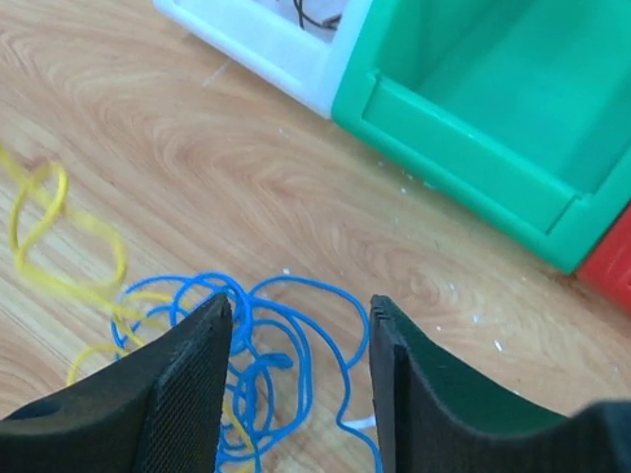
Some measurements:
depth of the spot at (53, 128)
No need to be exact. ~12 in
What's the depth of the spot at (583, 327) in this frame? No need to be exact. ~9 in
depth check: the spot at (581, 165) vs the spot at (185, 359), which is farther The spot at (581, 165)
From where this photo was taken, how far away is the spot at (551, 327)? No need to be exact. ~9 in
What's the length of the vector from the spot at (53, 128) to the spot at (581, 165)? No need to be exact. ~11 in
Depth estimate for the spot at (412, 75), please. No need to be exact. ~10 in
